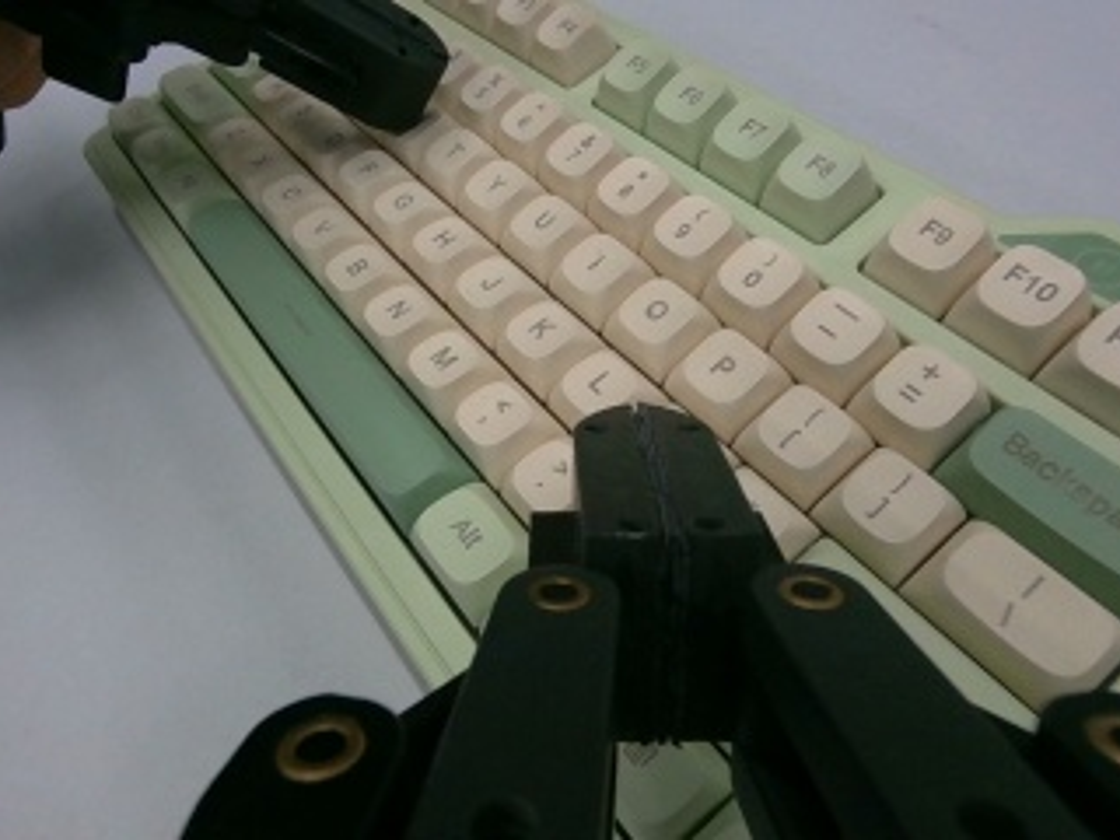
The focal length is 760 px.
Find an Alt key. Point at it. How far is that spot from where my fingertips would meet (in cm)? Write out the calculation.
Where the fingertips would meet: at (628, 478), depth: about 11.2 cm
Alt key: at (467, 526), depth: about 13.6 cm
Ahead = object depth - fingertip depth = 13.6 - 11.2 = 2.4 cm
Right of the fingertips: about -2.7 cm
Down from the fingertips: about 1.1 cm
Distance = sqrt(ahead^2 + right^2 + down^2) = sqrt(2.4^2 + (-2.7)^2 + 1.1^2) = 3.8 cm
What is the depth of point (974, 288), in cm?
13.4
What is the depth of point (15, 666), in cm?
16.9
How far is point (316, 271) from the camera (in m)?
0.18
